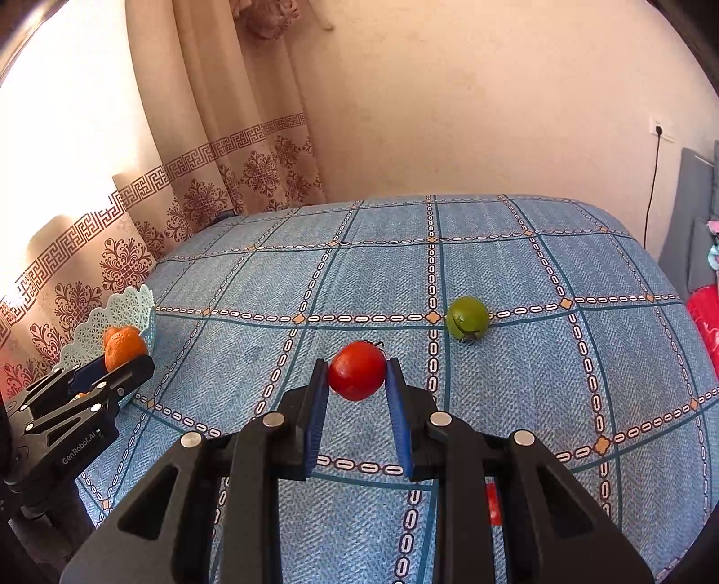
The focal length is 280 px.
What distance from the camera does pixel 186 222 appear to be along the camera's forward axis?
0.519 m

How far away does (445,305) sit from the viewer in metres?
0.236

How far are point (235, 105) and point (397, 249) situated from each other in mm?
633

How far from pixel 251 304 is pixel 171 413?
0.147 meters

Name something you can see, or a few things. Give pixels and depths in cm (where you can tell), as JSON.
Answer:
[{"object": "cable", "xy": [652, 189]}, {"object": "blue checked cloth", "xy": [539, 382], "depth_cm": 15.7}, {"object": "red tomato", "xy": [357, 371], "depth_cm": 10.9}, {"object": "green tomato", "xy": [468, 318], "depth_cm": 19.1}]

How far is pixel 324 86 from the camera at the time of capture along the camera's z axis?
80.7 centimetres

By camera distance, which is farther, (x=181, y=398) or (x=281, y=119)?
(x=281, y=119)

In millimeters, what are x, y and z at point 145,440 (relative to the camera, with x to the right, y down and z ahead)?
(-193, 132, 172)

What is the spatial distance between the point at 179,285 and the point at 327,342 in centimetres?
27.5

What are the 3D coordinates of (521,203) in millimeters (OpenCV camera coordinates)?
(252, -141, 351)

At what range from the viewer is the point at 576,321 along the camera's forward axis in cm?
17.9

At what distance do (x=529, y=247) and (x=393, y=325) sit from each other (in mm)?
187

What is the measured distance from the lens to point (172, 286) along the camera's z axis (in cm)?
35.9

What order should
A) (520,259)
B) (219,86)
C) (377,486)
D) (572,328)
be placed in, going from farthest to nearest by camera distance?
(219,86) > (520,259) > (572,328) > (377,486)

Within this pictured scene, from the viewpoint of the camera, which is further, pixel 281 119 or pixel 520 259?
pixel 281 119

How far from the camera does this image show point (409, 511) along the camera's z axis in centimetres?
12.2

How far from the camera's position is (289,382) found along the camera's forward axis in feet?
0.692

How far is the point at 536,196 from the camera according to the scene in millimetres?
368
